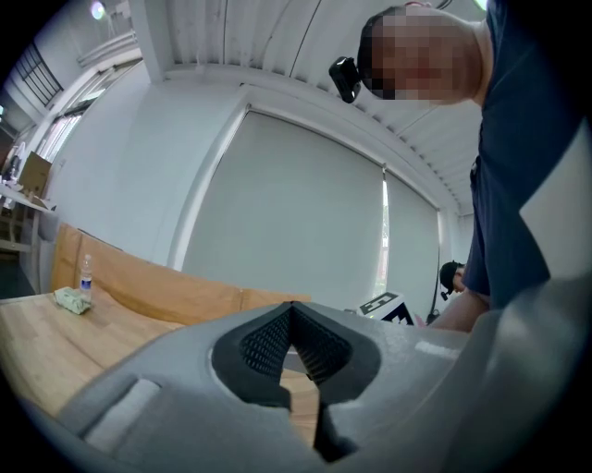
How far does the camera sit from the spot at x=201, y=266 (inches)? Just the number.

32.6

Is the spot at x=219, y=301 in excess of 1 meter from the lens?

No

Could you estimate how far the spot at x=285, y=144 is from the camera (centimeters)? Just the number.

119.1

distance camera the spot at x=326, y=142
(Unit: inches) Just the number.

53.6

